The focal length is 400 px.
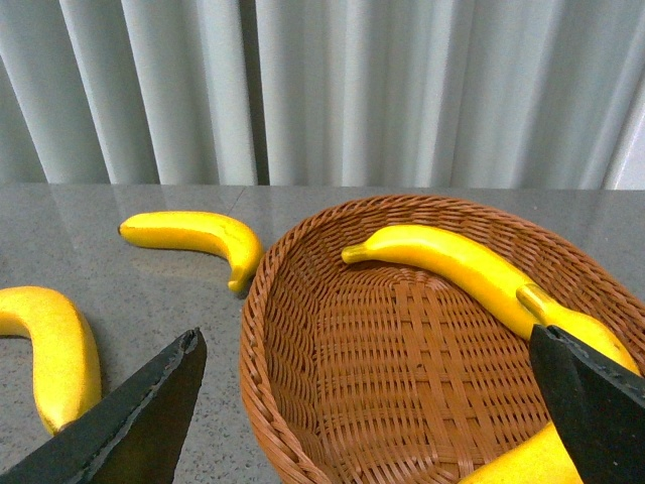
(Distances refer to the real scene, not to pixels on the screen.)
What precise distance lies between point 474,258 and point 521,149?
346mm

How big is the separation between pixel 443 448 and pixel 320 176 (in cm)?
48.1

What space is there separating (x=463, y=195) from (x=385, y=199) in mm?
250

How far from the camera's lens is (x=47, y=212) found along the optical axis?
0.544 meters

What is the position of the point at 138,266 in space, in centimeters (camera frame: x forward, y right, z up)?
(42.1, -19.5, -2.1)

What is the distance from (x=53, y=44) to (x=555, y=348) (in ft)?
2.308

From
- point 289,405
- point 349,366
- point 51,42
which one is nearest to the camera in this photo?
point 289,405

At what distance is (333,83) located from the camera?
577 millimetres

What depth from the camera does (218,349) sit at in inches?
12.50

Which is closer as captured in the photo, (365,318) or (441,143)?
(365,318)

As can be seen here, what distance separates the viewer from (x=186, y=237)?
428 mm

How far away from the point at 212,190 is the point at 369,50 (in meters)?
0.300

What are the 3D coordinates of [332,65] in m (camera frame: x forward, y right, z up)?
(0.565, 0.013, 0.257)

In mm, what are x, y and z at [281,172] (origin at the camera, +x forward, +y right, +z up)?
(626, -65, 115)

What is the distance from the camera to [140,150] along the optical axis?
0.633 meters

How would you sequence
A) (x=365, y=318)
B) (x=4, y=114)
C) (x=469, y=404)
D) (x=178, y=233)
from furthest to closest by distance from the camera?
(x=4, y=114) > (x=178, y=233) > (x=365, y=318) > (x=469, y=404)

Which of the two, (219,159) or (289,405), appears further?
(219,159)

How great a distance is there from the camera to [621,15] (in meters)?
0.516

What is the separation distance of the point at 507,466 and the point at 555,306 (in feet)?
0.411

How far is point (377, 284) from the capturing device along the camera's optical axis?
0.371 m

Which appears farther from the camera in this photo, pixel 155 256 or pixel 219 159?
pixel 219 159

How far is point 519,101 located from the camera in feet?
1.865

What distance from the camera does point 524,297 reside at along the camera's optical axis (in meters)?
0.287
